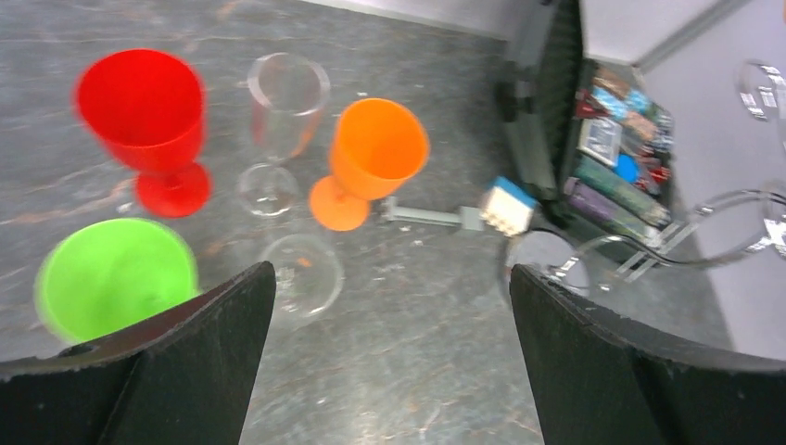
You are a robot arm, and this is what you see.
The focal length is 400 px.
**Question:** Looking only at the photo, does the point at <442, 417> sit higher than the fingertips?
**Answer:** no

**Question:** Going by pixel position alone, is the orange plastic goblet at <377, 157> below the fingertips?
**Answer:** no

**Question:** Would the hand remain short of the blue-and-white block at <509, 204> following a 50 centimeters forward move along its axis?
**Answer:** no

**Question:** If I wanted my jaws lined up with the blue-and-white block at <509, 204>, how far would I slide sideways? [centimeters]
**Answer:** 15.8 right

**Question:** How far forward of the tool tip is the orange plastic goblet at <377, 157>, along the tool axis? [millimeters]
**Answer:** 245

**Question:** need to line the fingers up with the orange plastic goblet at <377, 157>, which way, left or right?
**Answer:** left

